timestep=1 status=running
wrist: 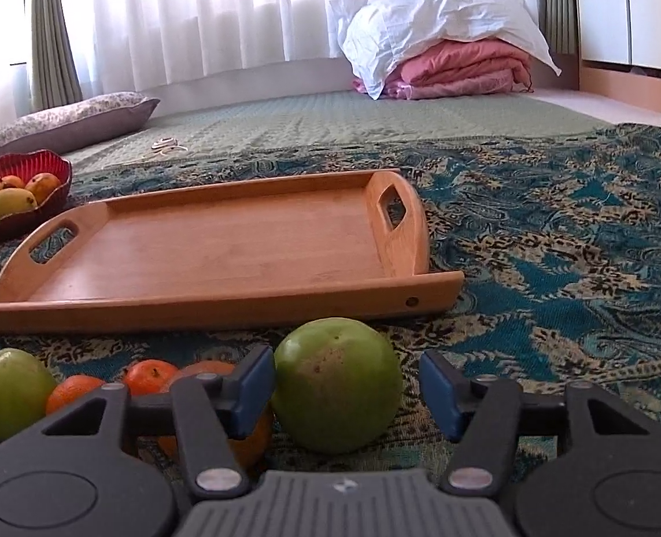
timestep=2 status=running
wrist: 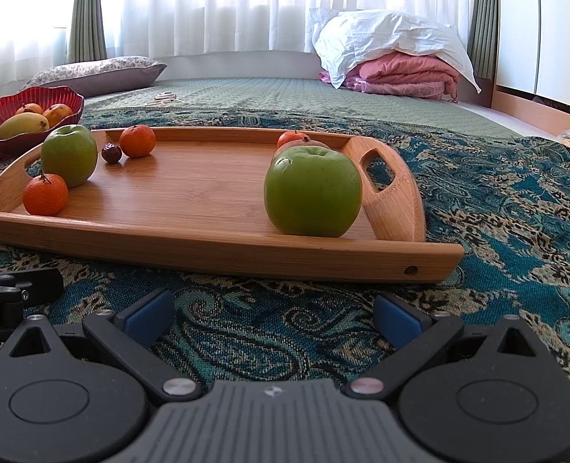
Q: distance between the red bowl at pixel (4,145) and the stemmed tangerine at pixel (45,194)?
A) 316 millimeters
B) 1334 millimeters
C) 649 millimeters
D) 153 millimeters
A
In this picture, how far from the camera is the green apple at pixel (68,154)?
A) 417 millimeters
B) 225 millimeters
B
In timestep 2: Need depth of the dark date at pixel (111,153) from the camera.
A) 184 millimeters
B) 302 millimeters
B
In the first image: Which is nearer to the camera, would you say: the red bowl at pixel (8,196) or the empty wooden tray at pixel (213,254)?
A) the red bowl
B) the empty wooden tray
B
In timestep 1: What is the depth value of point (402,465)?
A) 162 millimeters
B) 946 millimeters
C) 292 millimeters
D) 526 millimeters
A
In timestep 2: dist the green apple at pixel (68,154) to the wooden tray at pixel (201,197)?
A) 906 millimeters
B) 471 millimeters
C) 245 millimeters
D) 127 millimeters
D
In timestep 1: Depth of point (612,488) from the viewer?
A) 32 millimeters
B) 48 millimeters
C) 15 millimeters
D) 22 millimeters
B
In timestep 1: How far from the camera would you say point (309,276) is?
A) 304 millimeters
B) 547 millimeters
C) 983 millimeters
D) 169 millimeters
A
